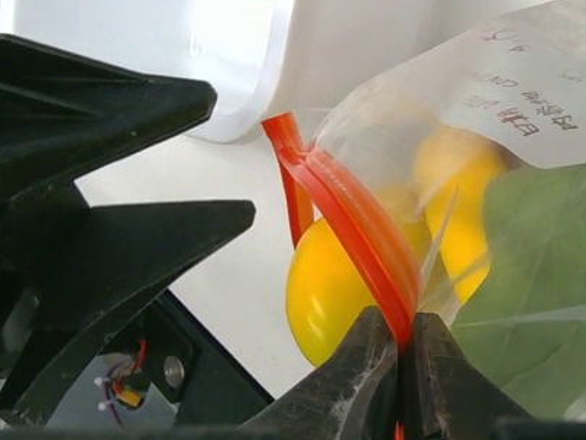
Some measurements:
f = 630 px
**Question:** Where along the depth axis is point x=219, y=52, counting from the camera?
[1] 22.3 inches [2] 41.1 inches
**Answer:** [1] 22.3 inches

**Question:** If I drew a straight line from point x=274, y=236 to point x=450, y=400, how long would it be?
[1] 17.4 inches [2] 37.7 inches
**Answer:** [1] 17.4 inches

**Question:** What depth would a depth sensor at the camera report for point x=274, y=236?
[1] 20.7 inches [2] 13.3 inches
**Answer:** [1] 20.7 inches

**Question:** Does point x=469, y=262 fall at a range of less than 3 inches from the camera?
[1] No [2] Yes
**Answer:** [1] No

